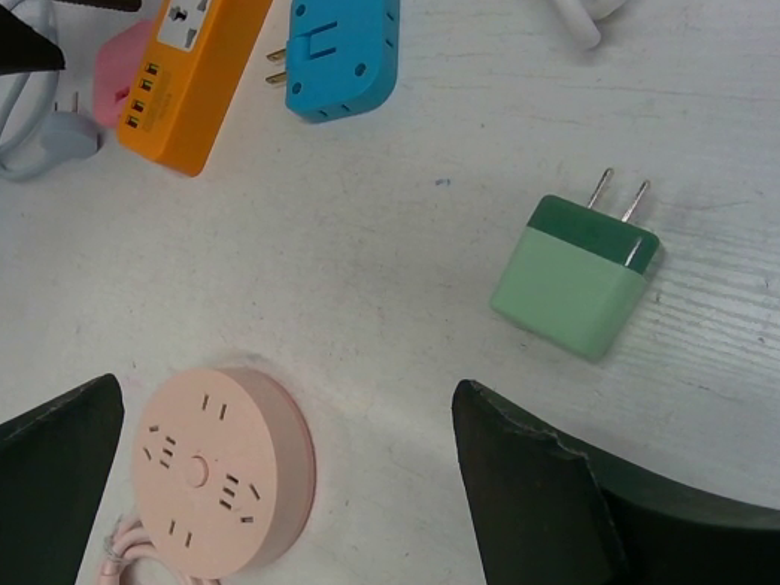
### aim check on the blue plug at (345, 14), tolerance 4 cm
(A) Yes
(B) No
A

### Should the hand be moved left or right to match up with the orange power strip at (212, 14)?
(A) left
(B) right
A

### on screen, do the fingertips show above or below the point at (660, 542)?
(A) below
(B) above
B

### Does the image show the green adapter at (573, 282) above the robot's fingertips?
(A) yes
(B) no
A

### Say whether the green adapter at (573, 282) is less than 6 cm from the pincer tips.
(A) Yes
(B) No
B

